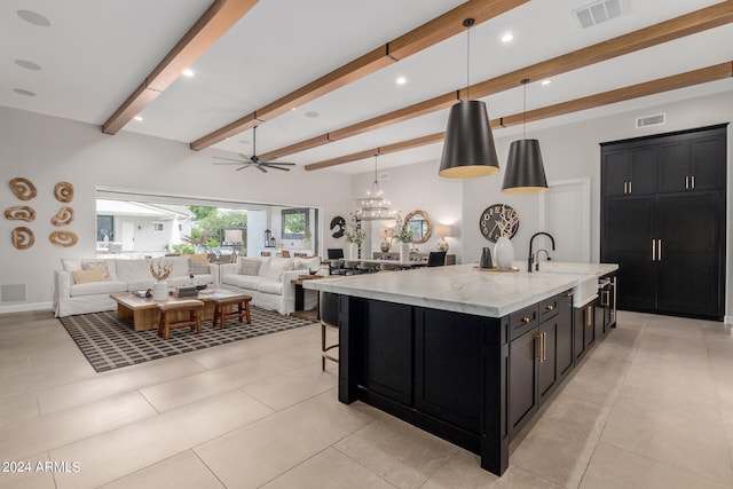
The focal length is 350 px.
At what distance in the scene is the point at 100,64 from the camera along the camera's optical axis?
166 inches

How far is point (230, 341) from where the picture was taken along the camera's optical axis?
13.5 feet

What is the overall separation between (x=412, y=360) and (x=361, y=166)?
8607 millimetres

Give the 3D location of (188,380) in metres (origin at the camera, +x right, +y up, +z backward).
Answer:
(-1.52, -1.16, -2.97)

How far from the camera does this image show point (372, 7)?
312cm

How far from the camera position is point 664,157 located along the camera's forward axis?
17.5ft

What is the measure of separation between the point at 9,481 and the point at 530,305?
9.50ft

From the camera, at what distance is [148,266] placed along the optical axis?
21.8 ft

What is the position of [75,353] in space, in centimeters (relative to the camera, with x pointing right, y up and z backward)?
(-307, -114, -366)

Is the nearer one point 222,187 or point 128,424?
point 128,424

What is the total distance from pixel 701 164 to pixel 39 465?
7737mm

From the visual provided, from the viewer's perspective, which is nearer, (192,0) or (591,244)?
(192,0)

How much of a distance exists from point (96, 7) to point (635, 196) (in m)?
7.32

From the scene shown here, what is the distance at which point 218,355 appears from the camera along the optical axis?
3.62 meters

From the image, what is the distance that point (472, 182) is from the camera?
7.64 meters

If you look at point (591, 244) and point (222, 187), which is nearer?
point (591, 244)

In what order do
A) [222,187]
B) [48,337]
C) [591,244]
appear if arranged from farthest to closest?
[222,187] > [591,244] > [48,337]

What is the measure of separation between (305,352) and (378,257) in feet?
20.8

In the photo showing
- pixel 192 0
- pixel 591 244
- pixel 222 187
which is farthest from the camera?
pixel 222 187

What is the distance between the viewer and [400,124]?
653 cm

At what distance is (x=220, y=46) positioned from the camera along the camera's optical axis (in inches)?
150

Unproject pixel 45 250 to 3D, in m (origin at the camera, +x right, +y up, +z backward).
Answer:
(-5.60, -0.10, -6.07)

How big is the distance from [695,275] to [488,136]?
15.5 feet
